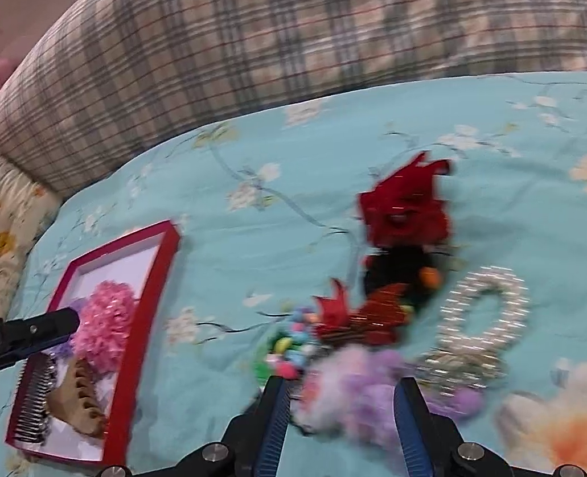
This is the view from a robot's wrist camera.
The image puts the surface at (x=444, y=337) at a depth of 7.3 inches.
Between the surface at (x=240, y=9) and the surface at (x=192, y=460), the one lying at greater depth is the surface at (x=240, y=9).
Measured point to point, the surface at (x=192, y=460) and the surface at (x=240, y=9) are 21.2 inches apart.
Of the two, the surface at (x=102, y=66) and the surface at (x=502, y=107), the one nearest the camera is the surface at (x=502, y=107).
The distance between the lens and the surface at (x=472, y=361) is 6.4 inches.
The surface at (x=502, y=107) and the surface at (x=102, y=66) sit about 23.3 inches from each other.
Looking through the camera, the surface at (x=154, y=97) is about 20.4 inches away.
